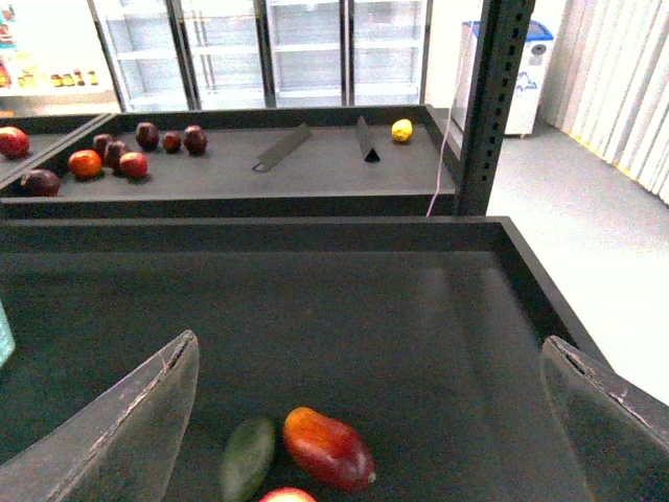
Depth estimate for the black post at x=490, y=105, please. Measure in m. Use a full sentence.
Looking through the camera, the black post at x=490, y=105 is about 0.713 m away.
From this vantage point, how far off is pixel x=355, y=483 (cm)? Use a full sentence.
From the viewpoint of this photo, pixel x=355, y=483 is 43.0 cm away.
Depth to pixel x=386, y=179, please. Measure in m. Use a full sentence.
The estimated depth of pixel x=386, y=179 from the camera is 1.132 m.
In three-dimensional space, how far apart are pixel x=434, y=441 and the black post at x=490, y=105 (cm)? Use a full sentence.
Between pixel x=434, y=441 and the black post at x=490, y=105, the distance is 55.0 cm.
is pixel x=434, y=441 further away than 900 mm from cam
No
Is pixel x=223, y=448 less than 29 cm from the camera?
No
